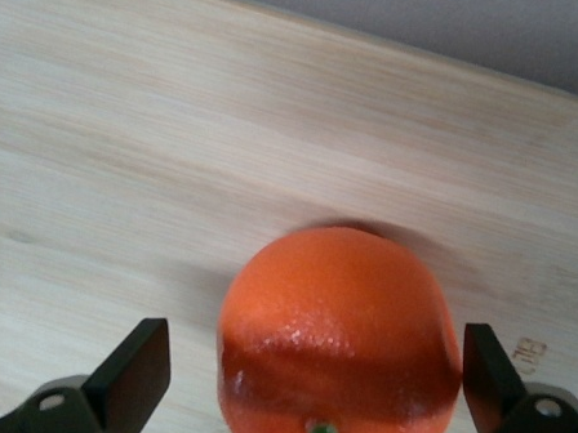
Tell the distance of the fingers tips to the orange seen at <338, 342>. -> About 3.8 cm from the orange seen at <338, 342>.
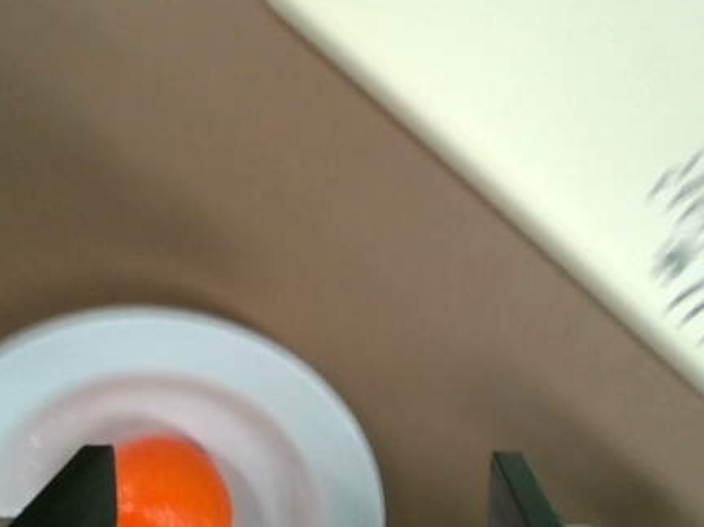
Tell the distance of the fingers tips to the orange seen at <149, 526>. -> About 13.0 cm from the orange seen at <149, 526>.
